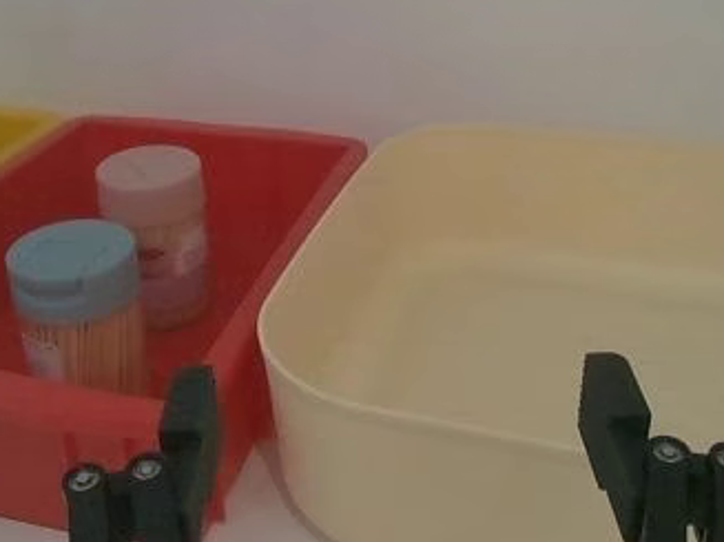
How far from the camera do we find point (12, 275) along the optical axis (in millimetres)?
339

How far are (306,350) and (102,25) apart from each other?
1.037 feet

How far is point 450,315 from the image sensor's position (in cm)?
45.2

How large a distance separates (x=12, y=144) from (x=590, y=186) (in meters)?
0.317

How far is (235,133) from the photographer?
48.8cm

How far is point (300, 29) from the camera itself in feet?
1.751

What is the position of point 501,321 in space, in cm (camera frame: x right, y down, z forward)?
(7.1, 2.5, 44.7)

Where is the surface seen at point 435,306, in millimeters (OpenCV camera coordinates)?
(38, 18, 457)

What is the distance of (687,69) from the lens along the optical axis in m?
0.472

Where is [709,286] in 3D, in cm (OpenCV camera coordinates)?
(18.5, 0.8, 46.4)

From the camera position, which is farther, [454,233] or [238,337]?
[454,233]

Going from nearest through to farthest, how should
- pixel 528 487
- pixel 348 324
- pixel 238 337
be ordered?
pixel 528 487, pixel 238 337, pixel 348 324

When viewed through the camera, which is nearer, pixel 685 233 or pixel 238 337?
pixel 238 337

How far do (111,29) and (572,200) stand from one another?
1.063 ft

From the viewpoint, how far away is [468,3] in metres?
0.492

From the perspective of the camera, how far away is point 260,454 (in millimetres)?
368

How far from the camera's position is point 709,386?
1.338 ft

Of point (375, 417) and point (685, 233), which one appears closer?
point (375, 417)

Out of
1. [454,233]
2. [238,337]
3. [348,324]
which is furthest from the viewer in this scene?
[454,233]

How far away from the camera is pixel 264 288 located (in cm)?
35.6

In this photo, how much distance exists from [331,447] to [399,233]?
207 mm

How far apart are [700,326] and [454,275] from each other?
0.128 m

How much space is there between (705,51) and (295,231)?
0.250m
